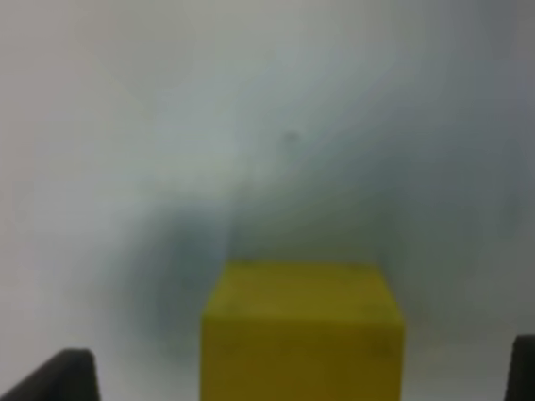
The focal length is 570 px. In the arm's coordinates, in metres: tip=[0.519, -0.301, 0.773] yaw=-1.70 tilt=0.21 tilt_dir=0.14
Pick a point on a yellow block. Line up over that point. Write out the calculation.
Yellow block: at (304, 339)
Where the gripper would land: (295, 375)
Error right in the image: about 0.002 m
Error up in the image: about 0.009 m
Image right, in the arm's axes = (cos(yaw), sin(yaw)) = (cos(-1.70), sin(-1.70)) = (-0.129, -0.992)
Image up, in the arm's axes = (-sin(yaw), cos(yaw)) = (0.992, -0.129)
Move = error right * image right + error up * image up = 0.002 * (-0.129, -0.992) + 0.009 * (0.992, -0.129) = (0.009, -0.003) m
Goal = tip + move = (0.519, -0.301) + (0.009, -0.003) = (0.528, -0.304) m
Distance to move = sqrt(0.009^2 + (-0.003)^2) = 0.009 m
Lined up to begin with (within 0.02 m)? 0.009 < 0.02, so yes
